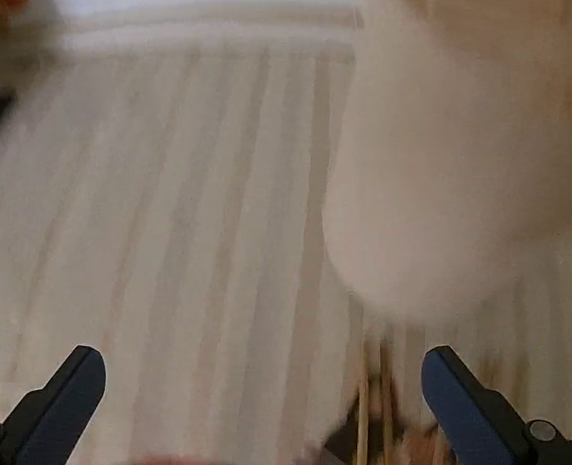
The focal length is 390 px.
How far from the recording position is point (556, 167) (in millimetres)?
100

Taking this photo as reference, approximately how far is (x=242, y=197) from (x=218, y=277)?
0.068m

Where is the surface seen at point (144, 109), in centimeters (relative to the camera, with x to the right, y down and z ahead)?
(-14.0, -12.3, 35.1)

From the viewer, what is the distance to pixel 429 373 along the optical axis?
101mm

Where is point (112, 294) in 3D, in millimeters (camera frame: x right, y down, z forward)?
(-129, 47, 266)

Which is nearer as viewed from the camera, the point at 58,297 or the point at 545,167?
the point at 545,167

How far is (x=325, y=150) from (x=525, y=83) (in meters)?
0.233

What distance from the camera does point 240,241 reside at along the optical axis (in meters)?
0.286

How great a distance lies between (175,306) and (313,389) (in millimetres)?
112

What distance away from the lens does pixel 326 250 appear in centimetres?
28.2

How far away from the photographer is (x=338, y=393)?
23.7cm

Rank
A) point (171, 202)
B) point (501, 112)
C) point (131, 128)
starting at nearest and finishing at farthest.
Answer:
point (501, 112)
point (171, 202)
point (131, 128)

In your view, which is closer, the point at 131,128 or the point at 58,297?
the point at 58,297

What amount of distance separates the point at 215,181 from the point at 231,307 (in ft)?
0.350

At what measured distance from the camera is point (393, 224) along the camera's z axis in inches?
6.85

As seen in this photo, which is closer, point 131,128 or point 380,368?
point 380,368

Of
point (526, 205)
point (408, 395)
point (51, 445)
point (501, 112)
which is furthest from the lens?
point (408, 395)

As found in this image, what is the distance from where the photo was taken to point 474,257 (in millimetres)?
157

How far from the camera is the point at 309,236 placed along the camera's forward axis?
0.287 metres

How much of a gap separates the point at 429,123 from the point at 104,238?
0.261 m

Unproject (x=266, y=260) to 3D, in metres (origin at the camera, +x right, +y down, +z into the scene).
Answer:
(-0.014, 0.020, 0.279)

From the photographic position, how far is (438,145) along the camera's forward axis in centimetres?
12.1

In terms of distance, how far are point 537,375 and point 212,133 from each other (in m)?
0.340
